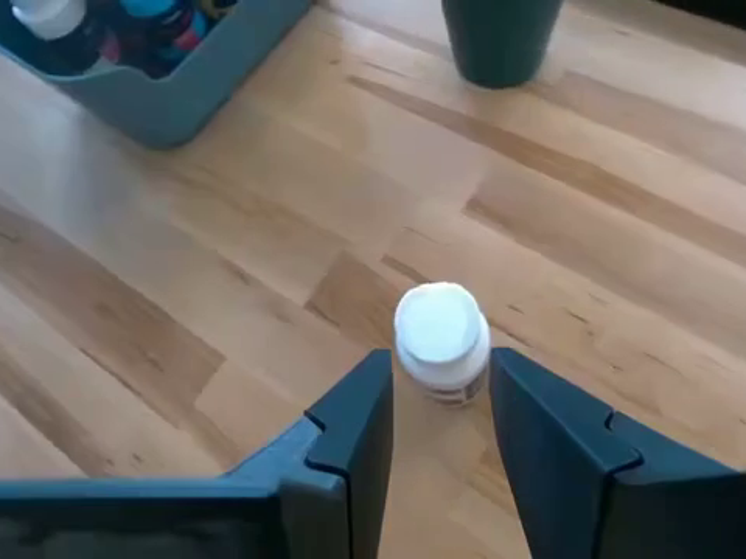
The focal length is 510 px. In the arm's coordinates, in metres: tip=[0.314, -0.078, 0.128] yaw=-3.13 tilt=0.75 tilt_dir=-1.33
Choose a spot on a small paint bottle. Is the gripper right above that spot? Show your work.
Small paint bottle: at (440, 345)
Going straight down, the gripper lands at: (486, 423)
Gap right in the picture ≈ -0.008 m
Gap up in the picture ≈ 0.014 m
Picture right, in the arm's axes = (cos(yaw), sin(yaw)) = (cos(-3.13), sin(-3.13)) = (-1.000, -0.012)
Picture up, in the arm's axes = (-sin(yaw), cos(yaw)) = (0.012, -1.000)
Move = gap right × picture right + gap up × picture up = -0.008 × (-1.000, -0.012) + 0.014 × (0.012, -1.000) = (0.008, -0.014) m
Goal = tip + move = (0.314, -0.078) + (0.008, -0.014) = (0.322, -0.092) m
Distance to move = √(0.008² + (-0.014)²) = 0.016 m
Lined up (within 0.02 m)? 0.016 < 0.02, so yes
